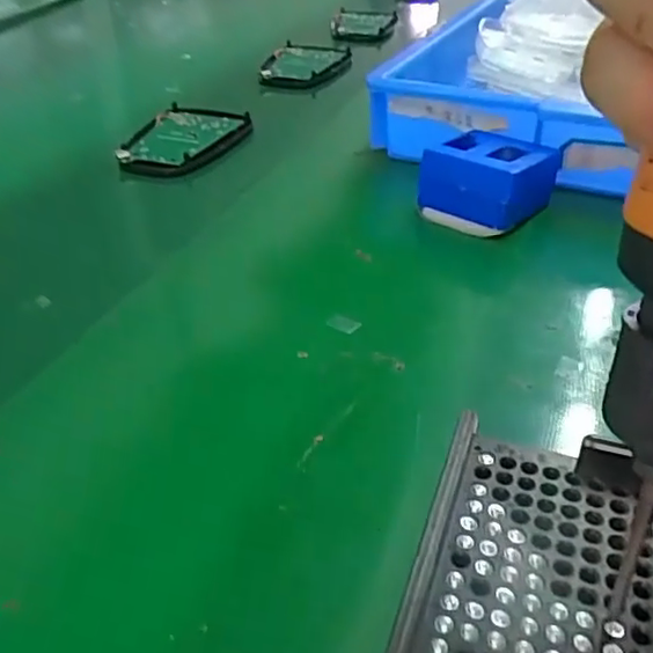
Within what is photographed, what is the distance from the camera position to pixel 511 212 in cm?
32.2

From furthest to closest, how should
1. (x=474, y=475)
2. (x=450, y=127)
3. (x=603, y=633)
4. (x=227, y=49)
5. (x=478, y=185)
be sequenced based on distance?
(x=227, y=49) > (x=450, y=127) > (x=478, y=185) > (x=474, y=475) > (x=603, y=633)

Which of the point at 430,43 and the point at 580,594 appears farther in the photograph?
the point at 430,43

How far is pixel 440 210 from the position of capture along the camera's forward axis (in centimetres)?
34.1

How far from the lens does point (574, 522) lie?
0.588ft

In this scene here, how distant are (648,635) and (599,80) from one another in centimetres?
12.0

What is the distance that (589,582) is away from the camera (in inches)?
6.51

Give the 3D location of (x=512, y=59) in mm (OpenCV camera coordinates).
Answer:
(114, -164, 426)

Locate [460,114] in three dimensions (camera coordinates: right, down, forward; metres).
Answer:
(0.072, -0.114, 0.371)

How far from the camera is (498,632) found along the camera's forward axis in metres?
0.156

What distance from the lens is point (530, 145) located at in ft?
1.138

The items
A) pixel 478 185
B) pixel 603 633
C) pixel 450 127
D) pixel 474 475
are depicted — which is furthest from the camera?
pixel 450 127

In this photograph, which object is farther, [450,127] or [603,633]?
[450,127]

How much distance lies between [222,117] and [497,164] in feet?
0.700

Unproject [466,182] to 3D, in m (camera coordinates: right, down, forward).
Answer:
(0.065, -0.067, 0.324)

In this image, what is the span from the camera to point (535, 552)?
6.78 inches

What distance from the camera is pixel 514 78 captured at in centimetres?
40.5

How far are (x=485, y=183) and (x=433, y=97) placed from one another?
0.077 m

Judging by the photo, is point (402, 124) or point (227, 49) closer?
point (402, 124)

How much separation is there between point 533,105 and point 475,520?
0.236 m

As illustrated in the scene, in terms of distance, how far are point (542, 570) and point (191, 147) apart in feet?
1.104

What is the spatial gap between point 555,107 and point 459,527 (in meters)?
0.236

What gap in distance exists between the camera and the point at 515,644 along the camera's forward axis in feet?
0.504
